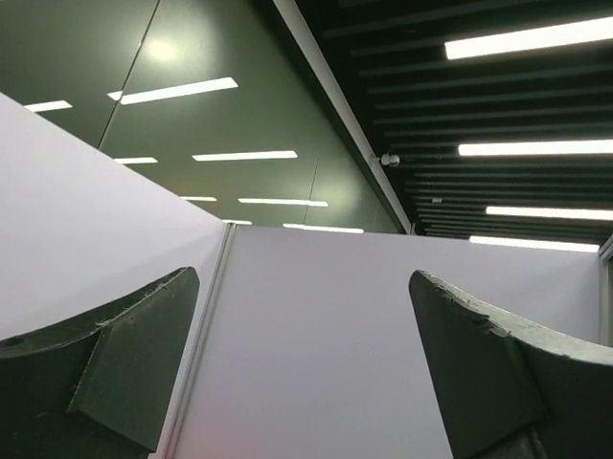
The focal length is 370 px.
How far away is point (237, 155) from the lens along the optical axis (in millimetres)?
1635

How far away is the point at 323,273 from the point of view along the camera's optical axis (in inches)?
43.12

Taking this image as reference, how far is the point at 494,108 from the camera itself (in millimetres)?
2359

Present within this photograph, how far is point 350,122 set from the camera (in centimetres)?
262.9

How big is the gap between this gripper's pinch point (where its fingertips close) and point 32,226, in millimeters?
817

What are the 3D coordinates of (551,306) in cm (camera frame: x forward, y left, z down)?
(81.1, -53.4, 16.2)

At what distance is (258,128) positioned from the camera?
1768 millimetres

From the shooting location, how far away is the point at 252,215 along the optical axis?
1782 millimetres

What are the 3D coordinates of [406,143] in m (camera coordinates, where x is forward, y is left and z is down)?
(3.026, -0.800, -0.725)

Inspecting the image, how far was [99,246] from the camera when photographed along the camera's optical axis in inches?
34.52

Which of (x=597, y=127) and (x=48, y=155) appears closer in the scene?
(x=48, y=155)

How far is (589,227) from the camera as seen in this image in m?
3.349

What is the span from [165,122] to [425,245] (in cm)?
93.4

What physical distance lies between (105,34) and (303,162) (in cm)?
129.5

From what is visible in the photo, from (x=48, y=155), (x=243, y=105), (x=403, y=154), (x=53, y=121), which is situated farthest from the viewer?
(x=403, y=154)

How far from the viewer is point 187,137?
135.8 centimetres

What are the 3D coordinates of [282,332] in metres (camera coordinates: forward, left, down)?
(1.075, 0.075, 0.286)

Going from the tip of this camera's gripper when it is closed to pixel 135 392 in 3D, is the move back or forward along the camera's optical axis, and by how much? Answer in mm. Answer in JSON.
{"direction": "back", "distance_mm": 52}

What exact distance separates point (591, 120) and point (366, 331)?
2.185 meters

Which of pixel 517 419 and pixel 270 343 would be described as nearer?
pixel 517 419

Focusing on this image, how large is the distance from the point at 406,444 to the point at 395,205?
10.317 feet

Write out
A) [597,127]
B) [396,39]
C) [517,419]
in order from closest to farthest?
1. [517,419]
2. [396,39]
3. [597,127]

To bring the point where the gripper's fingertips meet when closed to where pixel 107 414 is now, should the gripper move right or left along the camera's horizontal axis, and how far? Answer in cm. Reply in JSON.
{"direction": "left", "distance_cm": 4.4}

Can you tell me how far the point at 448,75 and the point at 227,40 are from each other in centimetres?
138.6

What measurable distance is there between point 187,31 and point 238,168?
1.854 feet

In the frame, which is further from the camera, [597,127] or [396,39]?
[597,127]

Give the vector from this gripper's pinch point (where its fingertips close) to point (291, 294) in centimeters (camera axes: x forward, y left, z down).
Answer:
(96.4, 4.7, 16.2)
